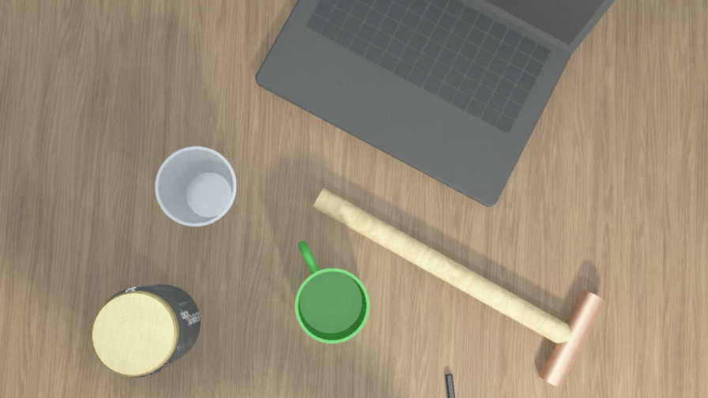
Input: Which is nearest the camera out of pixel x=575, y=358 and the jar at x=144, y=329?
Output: The jar at x=144, y=329.
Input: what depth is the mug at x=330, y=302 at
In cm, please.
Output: 79.9 cm.
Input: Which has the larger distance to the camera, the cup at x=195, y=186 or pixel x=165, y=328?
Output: The cup at x=195, y=186.
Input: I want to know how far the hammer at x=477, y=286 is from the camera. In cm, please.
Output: 78.8 cm.
